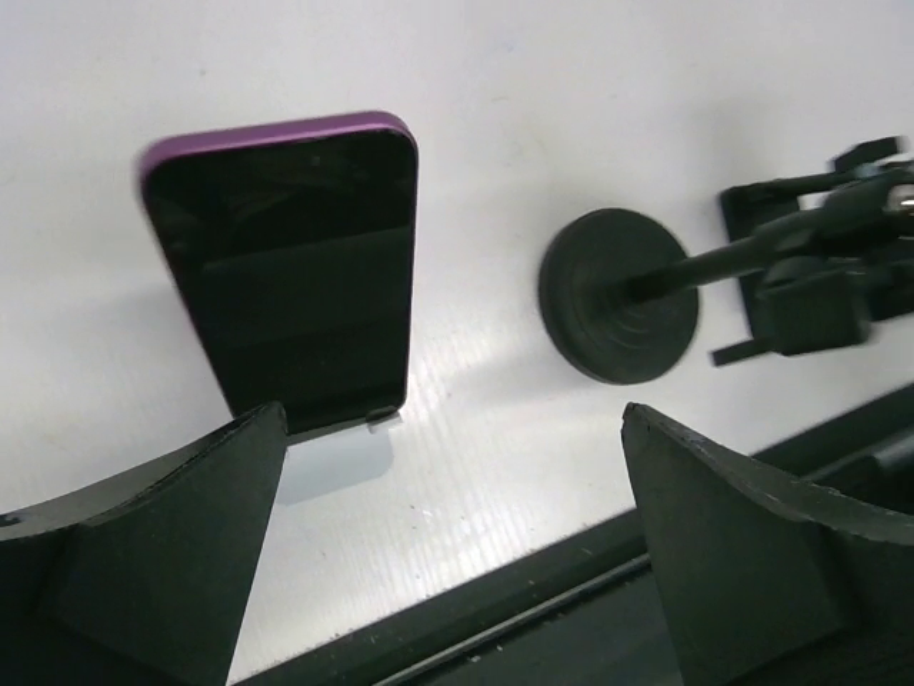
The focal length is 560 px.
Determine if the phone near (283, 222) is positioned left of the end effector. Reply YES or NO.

YES.

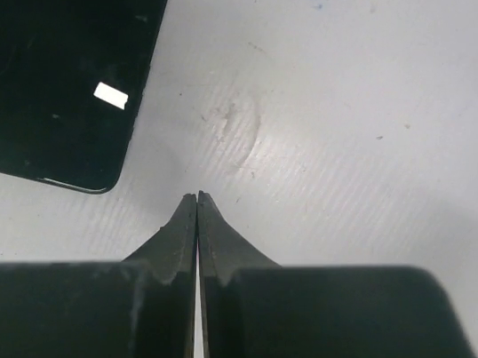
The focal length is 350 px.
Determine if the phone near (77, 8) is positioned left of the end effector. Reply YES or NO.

YES.

